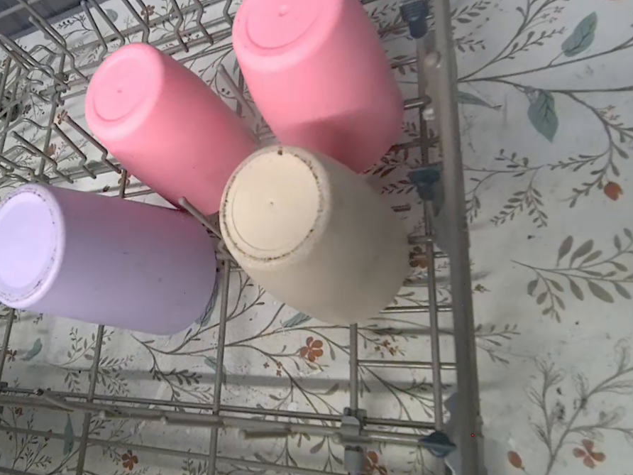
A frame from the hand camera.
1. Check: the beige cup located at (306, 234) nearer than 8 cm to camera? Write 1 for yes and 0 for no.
0
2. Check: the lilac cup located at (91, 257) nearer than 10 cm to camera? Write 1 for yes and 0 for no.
0
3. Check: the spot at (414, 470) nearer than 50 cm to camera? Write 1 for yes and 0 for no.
1
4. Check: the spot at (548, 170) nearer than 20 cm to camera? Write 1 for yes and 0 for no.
0
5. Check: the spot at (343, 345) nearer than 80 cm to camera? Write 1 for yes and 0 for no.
1
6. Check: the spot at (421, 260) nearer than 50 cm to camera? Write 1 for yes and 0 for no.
1
